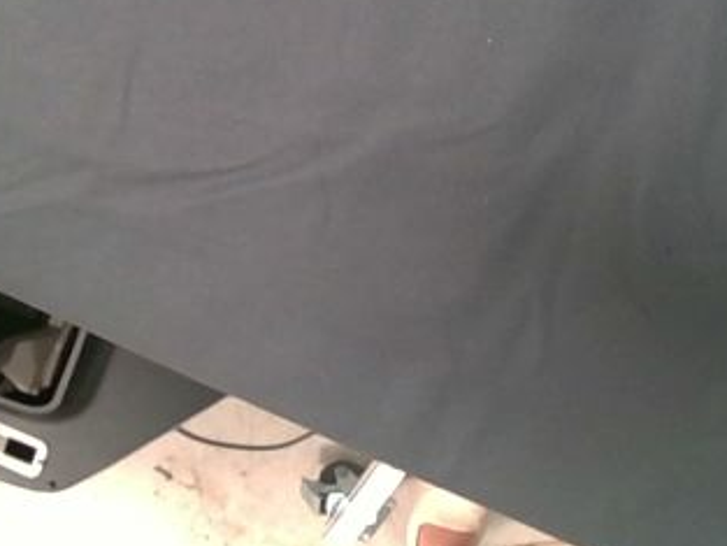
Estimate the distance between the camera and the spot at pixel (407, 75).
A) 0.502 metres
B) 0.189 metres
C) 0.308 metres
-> C
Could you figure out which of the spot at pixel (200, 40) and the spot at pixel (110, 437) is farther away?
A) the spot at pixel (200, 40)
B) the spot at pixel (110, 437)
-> B
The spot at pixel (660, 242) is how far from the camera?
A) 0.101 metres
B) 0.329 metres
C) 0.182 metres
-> B
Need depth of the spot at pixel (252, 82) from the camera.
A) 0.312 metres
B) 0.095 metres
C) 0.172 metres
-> A
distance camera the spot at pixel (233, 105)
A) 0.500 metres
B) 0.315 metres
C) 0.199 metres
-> B
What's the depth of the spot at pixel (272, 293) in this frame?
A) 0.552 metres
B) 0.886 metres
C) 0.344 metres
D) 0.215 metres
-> C
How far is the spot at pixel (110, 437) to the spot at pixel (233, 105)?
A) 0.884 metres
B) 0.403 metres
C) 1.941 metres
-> A
